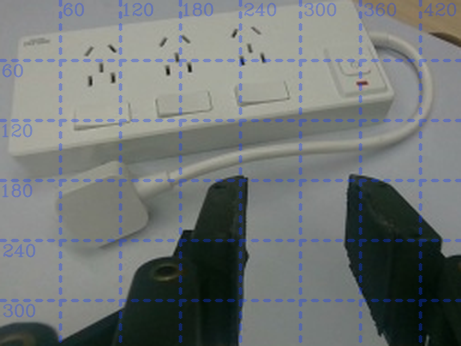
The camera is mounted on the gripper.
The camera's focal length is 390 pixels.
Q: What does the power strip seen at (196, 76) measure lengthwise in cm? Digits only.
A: 21
